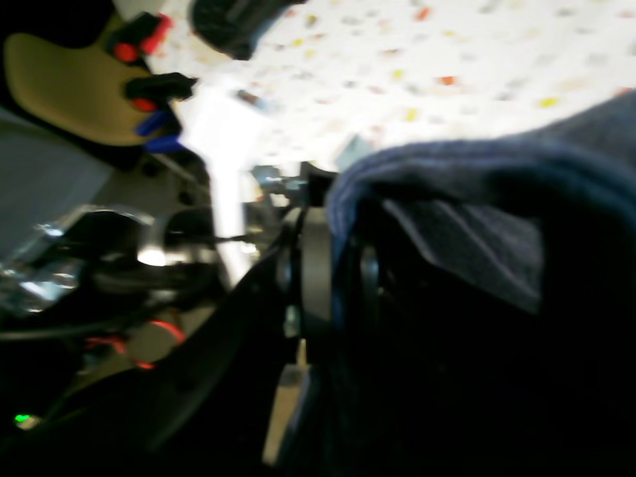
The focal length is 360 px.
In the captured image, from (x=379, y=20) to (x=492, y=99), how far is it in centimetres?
11.7

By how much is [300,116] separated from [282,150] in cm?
3.1

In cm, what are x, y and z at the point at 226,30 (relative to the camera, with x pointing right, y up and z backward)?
(-8.7, 20.0, -35.4)

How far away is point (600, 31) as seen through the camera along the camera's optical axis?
0.634 ft

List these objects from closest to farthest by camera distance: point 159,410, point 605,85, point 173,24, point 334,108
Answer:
point 159,410 < point 605,85 < point 334,108 < point 173,24

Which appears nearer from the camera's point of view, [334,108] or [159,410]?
[159,410]

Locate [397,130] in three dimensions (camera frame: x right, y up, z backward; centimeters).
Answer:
(5.4, 7.3, -24.3)

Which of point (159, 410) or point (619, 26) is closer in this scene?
point (159, 410)

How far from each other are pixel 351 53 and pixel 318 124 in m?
0.06

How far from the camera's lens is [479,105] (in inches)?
8.60

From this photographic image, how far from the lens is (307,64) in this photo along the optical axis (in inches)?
11.83

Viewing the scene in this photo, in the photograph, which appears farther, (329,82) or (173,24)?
(173,24)

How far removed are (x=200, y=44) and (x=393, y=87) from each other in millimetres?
241

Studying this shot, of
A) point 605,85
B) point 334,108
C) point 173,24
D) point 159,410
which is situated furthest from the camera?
point 173,24

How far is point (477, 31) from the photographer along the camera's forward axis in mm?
232

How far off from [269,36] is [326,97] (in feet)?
0.35

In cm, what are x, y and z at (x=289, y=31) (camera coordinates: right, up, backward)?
(-2.4, 18.3, -32.1)

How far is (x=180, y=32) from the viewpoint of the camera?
0.41 metres

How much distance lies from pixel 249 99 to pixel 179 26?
0.17 metres

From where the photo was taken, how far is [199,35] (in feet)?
1.24

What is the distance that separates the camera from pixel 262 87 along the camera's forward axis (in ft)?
1.05

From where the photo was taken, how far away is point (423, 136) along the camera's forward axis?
23.3cm

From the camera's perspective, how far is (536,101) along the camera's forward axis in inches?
7.96
